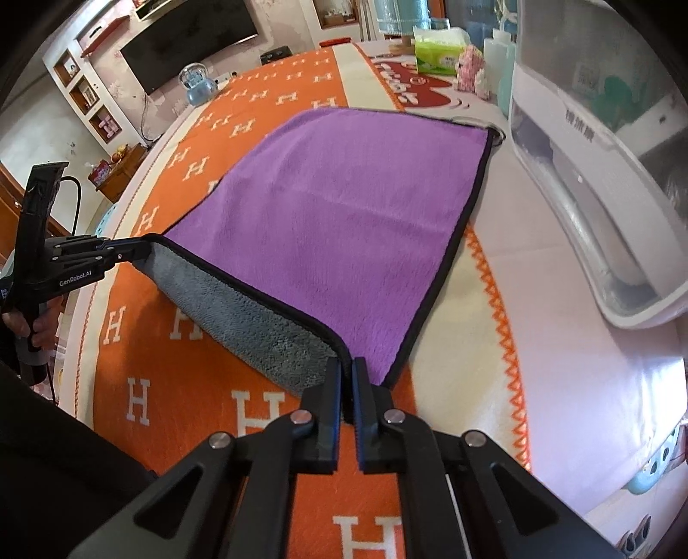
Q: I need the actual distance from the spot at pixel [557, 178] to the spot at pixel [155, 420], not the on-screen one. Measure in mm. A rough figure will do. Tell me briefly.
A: Roughly 451 mm in a straight line.
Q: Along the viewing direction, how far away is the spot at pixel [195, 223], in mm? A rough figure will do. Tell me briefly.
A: Roughly 264 mm.
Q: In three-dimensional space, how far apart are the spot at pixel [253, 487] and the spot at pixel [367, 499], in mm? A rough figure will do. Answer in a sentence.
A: I'd say 124 mm.
